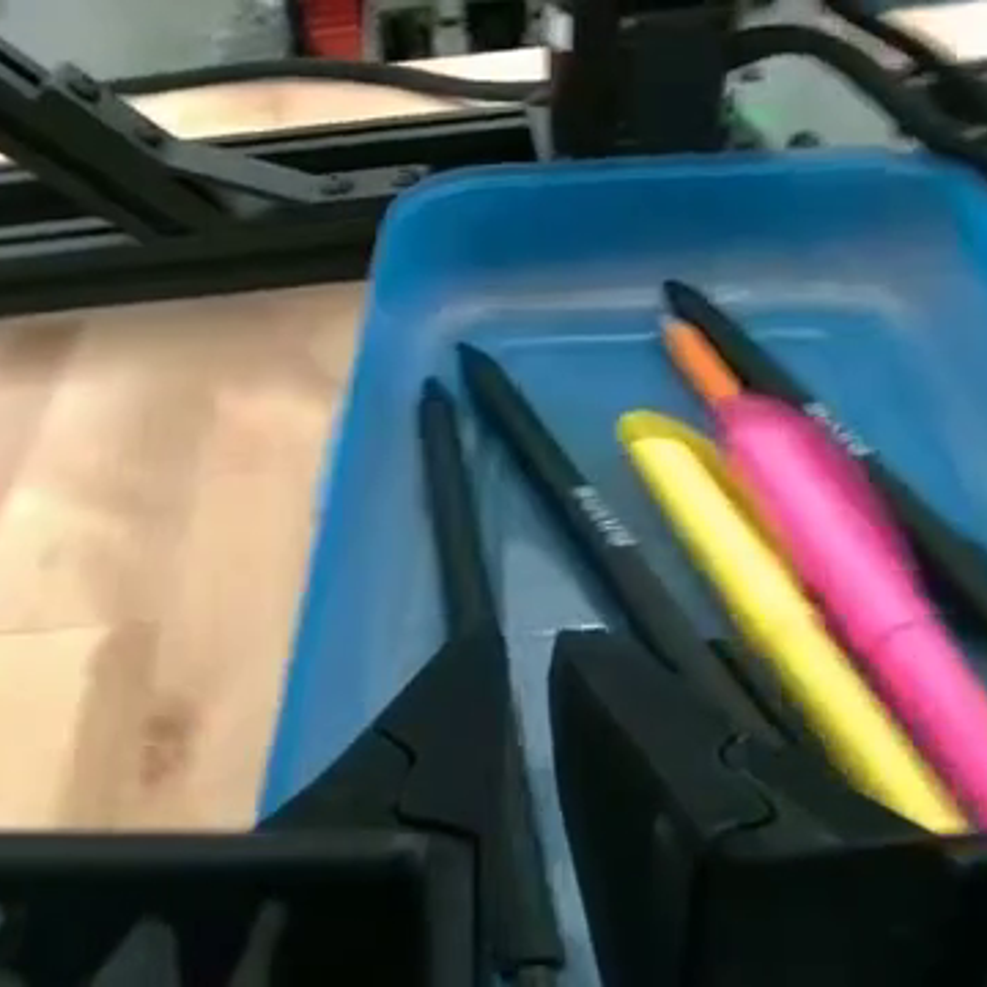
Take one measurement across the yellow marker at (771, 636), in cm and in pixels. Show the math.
True size ~ 1.4 cm
Edges: (747, 653), (815, 607)
Size in the image = sqrt((815 - 747)**2 + (653 - 607)**2) = 82 px
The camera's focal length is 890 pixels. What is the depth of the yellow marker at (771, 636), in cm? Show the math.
Depth = focal length * true size / size in the image = 890 * 1.4 / 82 = 15.2 cm
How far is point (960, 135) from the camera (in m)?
0.211
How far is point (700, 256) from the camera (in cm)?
23.4
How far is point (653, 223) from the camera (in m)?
0.229
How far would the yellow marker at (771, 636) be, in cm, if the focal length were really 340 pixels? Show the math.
Depth = focal length * true size / size in the image = 340 * 1.4 / 82 = 5.8 cm
